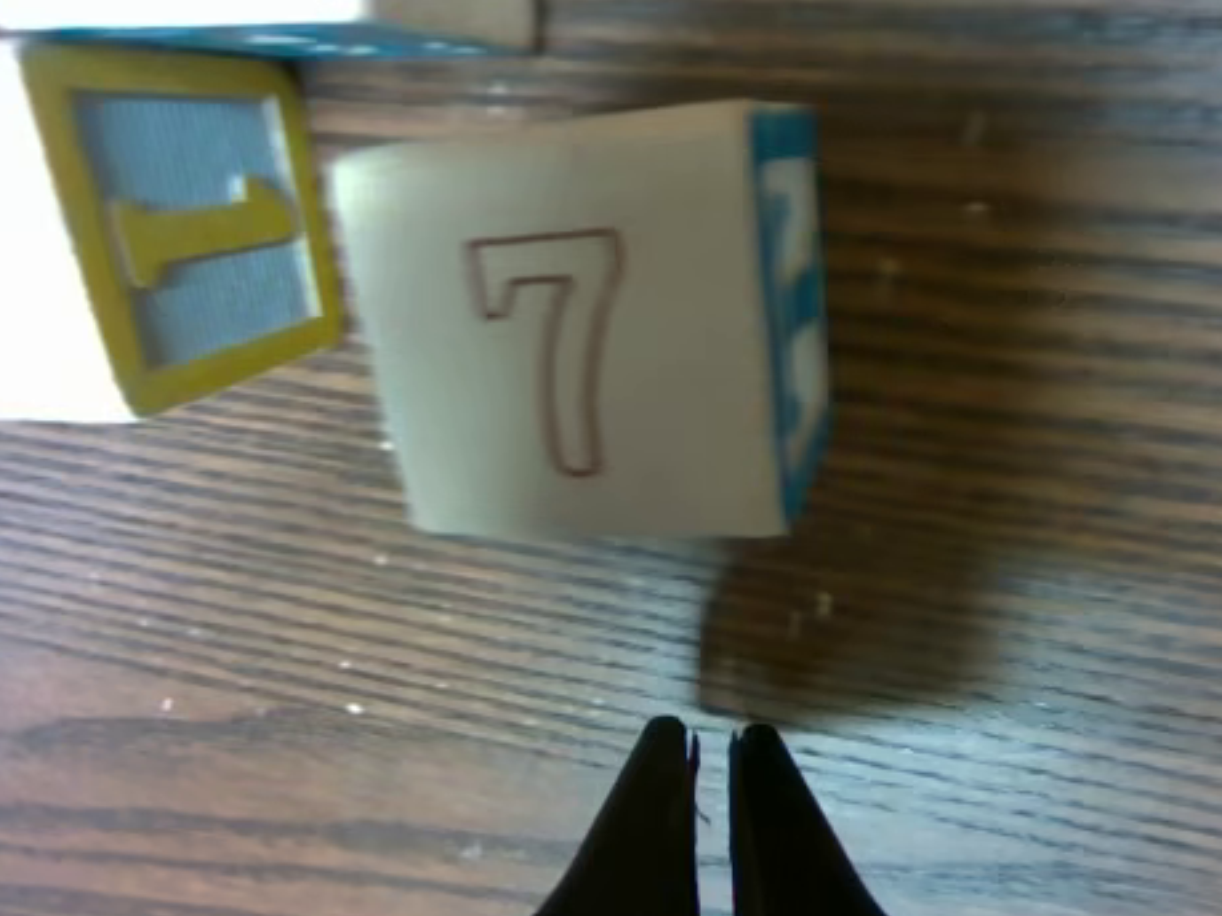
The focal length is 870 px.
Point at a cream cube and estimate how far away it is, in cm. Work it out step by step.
Pixel: (587, 267)
Endpoints: (571, 123), (597, 535)
Apparent size = √((597 − 571)² + (535 − 123)²) = 413 px
True size ≈ 2.9 cm
Depth = focal length × true size / apparent size = 870 × 2.9 / 413 = 6.1 cm
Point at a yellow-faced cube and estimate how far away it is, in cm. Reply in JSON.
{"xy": [113, 254], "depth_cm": 7.0}
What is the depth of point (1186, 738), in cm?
9.4
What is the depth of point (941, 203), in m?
0.08
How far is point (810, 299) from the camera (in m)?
0.08
